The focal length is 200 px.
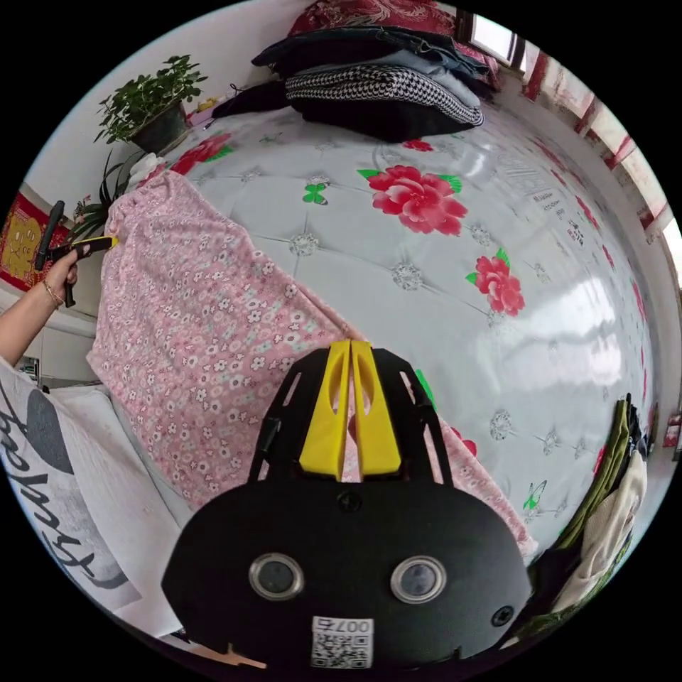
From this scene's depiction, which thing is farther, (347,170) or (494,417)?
(347,170)

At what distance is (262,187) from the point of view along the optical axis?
21.9cm

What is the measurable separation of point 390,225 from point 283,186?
159mm

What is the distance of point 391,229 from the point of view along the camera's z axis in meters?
0.198

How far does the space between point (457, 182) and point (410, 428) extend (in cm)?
35.2

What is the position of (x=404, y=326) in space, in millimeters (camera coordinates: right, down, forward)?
(60, -19, 178)

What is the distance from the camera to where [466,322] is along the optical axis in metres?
0.178

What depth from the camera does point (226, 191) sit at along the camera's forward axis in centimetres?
22.3

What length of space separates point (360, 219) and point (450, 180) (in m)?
0.180

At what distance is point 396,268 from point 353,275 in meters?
0.045

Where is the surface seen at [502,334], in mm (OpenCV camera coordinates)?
(176, -14, 174)

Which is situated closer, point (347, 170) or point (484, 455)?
point (484, 455)

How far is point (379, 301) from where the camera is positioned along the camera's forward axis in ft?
0.601

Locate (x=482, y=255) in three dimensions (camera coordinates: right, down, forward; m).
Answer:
(0.171, -0.109, 0.190)

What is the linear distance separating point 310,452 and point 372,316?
0.140 meters

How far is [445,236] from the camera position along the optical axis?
0.638ft

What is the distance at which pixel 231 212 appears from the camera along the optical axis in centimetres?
21.3

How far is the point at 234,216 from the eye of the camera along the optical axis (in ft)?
0.694

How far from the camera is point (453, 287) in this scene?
0.184m

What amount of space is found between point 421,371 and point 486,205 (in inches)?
10.79
